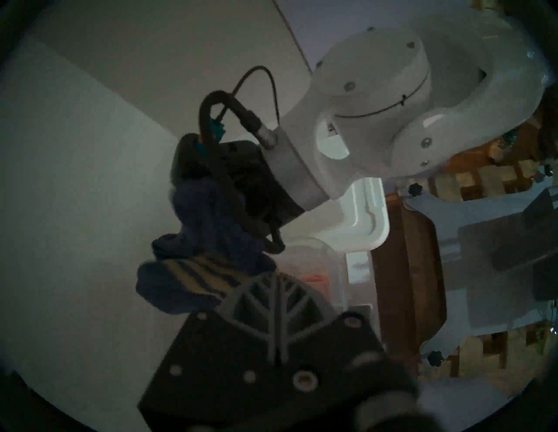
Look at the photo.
What's the depth of the surface at <412, 294> in this frame? [cm] Digits only.
Answer:
89
Estimate how far from the lens the surface at <101, 313> is. [cm] Digits only.
Answer:
43
Is distance camera to the surface at <350, 250> smaller than 90 centimetres?
Answer:
yes
Along the viewing direction, how far away is the surface at <237, 251>? [cm] Digits only.
Answer:
17
How far off is the surface at <313, 63> from the surface at <350, 250>? [cm] Digits only.
Answer:
48
Measure the surface at <412, 294> to the surface at <101, 313>, straight line. [cm] Digits only.
Answer:
113
Estimate how far from the lens the surface at <138, 162> is. [cm] Digits only.
Answer:
61
Range to the surface at <267, 164>? [cm] Digits only.
Answer:
15
